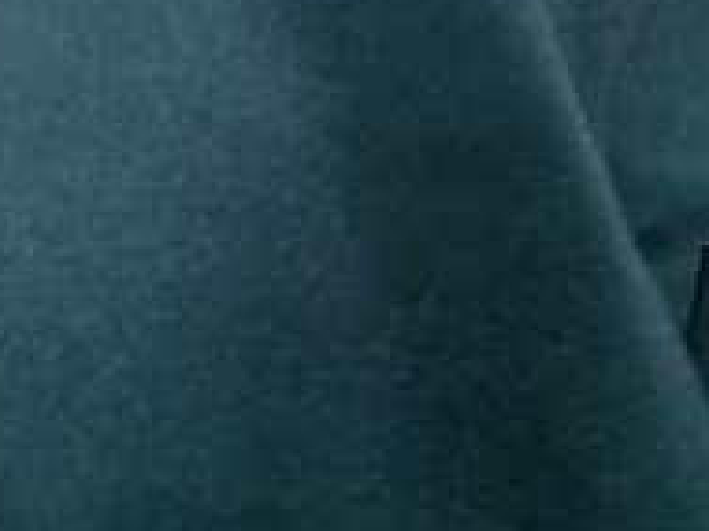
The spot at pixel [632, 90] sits 5.1 inches from the camera.
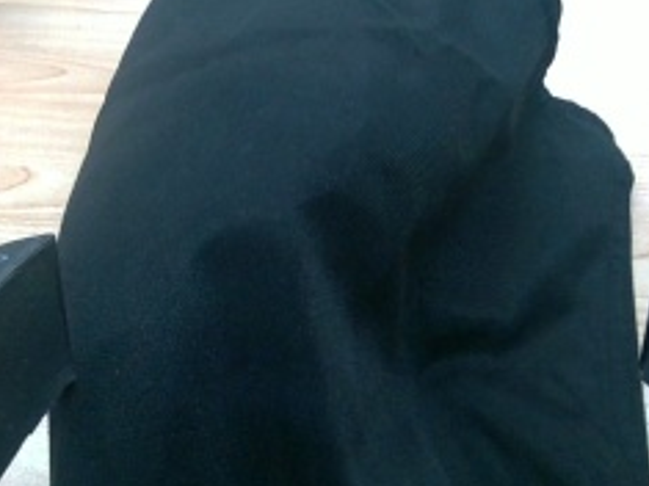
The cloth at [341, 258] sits 4.6 inches from the camera.
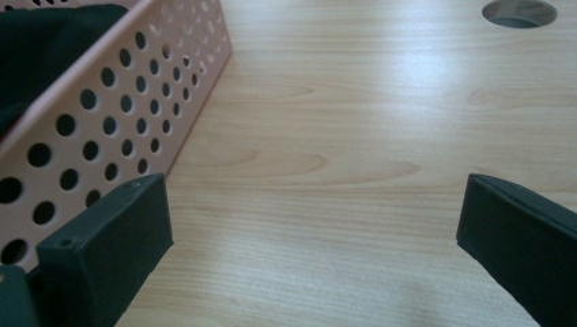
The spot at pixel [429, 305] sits 4.6 inches from the camera.
